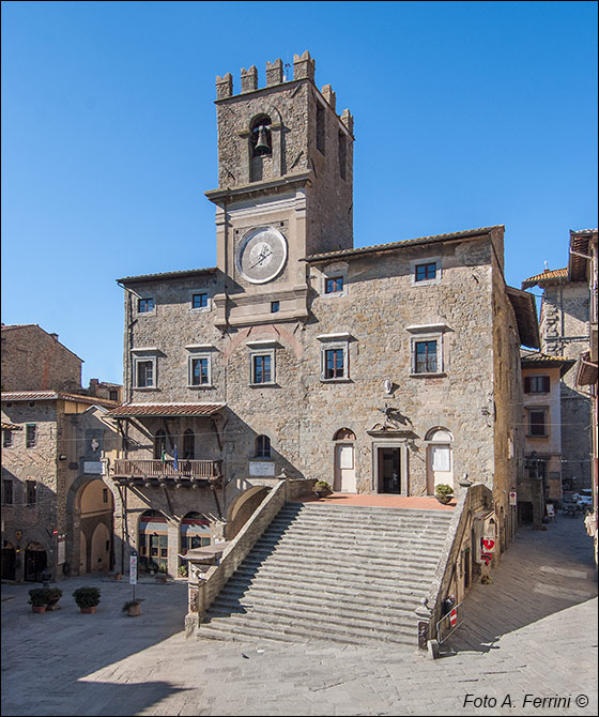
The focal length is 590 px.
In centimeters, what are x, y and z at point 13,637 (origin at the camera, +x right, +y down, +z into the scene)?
(-976, 951, 2005)

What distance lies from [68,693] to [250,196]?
23231 mm

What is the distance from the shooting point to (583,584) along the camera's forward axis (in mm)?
21781

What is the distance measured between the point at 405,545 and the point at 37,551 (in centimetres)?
2111

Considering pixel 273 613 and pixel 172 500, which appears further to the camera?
pixel 172 500

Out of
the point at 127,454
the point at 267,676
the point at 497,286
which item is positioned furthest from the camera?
the point at 127,454

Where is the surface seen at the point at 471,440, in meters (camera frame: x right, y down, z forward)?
(7.10, 3.38, 24.30)

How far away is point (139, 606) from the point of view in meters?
23.0

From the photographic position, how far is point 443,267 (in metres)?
25.5

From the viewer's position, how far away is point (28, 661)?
1714cm

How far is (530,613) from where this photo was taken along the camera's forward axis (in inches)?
744

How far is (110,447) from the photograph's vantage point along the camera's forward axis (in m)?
31.1

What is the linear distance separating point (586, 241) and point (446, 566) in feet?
42.6

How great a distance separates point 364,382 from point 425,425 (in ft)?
11.2

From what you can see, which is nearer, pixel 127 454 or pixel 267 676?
pixel 267 676

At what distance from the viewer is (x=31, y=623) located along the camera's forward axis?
71.7 ft

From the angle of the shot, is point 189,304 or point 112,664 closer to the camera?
point 112,664

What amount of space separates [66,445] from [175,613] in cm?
1297

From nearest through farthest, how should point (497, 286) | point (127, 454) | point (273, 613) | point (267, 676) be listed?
point (267, 676), point (273, 613), point (497, 286), point (127, 454)

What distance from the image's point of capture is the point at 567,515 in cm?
3891

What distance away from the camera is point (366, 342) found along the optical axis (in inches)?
1059

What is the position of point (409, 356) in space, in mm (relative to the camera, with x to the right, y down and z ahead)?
(4852, -71, 26000)

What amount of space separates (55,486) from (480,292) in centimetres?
2330
